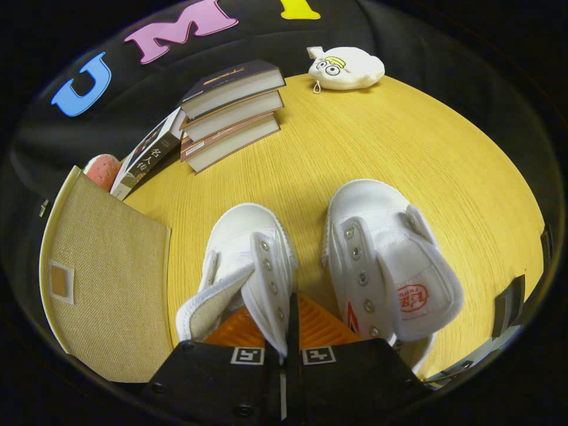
What's the range from the camera to the surface at (267,76)?
21.2 cm
Is the surface at (300,170) more remote from the camera than the surface at (370,341)?
yep
Tell me the distance from the viewpoint to the surface at (323,78).
30.4 cm
what depth is the surface at (149,161) at
31.1 cm
